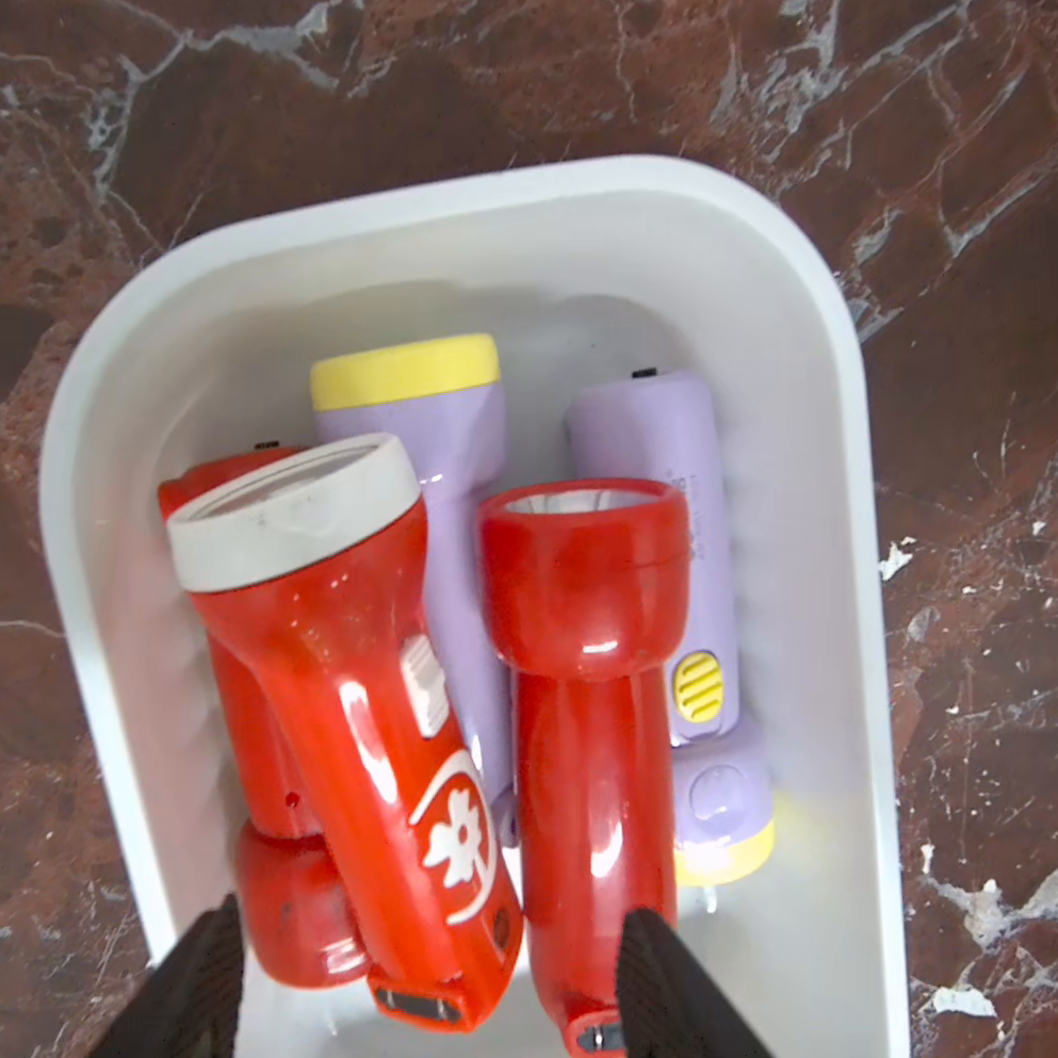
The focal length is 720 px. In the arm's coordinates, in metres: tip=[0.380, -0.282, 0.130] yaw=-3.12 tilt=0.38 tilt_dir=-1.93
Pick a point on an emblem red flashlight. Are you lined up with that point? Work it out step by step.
Emblem red flashlight: pixel (353, 702)
Where the gripper would land: (395, 786)
Offset right in the picture ≈ -0.009 m
Offset up in the picture ≈ 0.017 m
Picture right, in the arm's axes = (cos(yaw), sin(yaw)) = (cos(-3.12), sin(-3.12)) = (-1.000, -0.022)
Picture up, in the arm's axes = (-sin(yaw), cos(yaw)) = (0.022, -1.000)
Move = offset right · picture right + offset up · picture up = -0.009 · (-1.000, -0.022) + 0.017 · (0.022, -1.000) = (0.009, -0.017) m
Target = tip + move = (0.380, -0.282) + (0.009, -0.017) = (0.389, -0.299) m
Length of the move = √(0.009² + (-0.017)²) = 0.019 m
Lined up (within 0.02 m)? 0.019 < 0.02, so yes
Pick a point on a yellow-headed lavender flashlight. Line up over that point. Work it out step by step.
Yellow-headed lavender flashlight: pixel (408, 391)
Where the gripper would land: (395, 786)
Offset right in the picture ≈ 0.006 m
Offset up in the picture ≈ 0.073 m
Picture right, in the arm's axes = (cos(yaw), sin(yaw)) = (cos(-3.12), sin(-3.12)) = (-1.000, -0.022)
Picture up, in the arm's axes = (-sin(yaw), cos(yaw)) = (0.022, -1.000)
Move = offset right · picture right + offset up · picture up = 0.006 · (-1.000, -0.022) + 0.073 · (0.022, -1.000) = (-0.004, -0.073) m
Target = tip + move = (0.380, -0.282) + (-0.004, -0.073) = (0.376, -0.355) m
Length of the move = √((-0.004)² + (-0.073)²) = 0.073 m
Lined up already (within 0.02 m)? 0.073 ≥ 0.02, so no
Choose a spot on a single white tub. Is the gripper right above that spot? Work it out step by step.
Single white tub: pixel (519, 186)
Where the gripper would land: (395, 786)
Offset right in the picture ≈ 0.024 m
Offset up in the picture ≈ 0.107 m
Picture right, in the arm's axes = (cos(yaw), sin(yaw)) = (cos(-3.12), sin(-3.12)) = (-1.000, -0.022)
Picture up, in the arm's axes = (-sin(yaw), cos(yaw)) = (0.022, -1.000)
Move = offset right · picture right + offset up · picture up = 0.024 · (-1.000, -0.022) + 0.107 · (0.022, -1.000) = (-0.022, -0.108) m
Target = tip + move = (0.380, -0.282) + (-0.022, -0.108) = (0.358, -0.390) m
Length of the move = √((-0.022)² + (-0.108)²) = 0.110 m
Lined up (within 0.02 m)? 0.110 ≥ 0.02, so no
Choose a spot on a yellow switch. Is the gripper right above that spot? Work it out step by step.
Yellow switch: pixel (699, 688)
Where the gripper would land: (395, 786)
Offset right in the picture ≈ 0.078 m
Offset up in the picture ≈ 0.005 m
Picture right, in the arm's axes = (cos(yaw), sin(yaw)) = (cos(-3.12), sin(-3.12)) = (-1.000, -0.022)
Picture up, in the arm's axes = (-sin(yaw), cos(yaw)) = (0.022, -1.000)
Move = offset right · picture right + offset up · picture up = 0.078 · (-1.000, -0.022) + 0.005 · (0.022, -1.000) = (-0.078, -0.007) m
Target = tip + move = (0.380, -0.282) + (-0.078, -0.007) = (0.302, -0.289) m
Length of the move = √((-0.078)² + (-0.007)²) = 0.078 m
Lined up (within 0.02 m)? 0.078 ≥ 0.02, so no
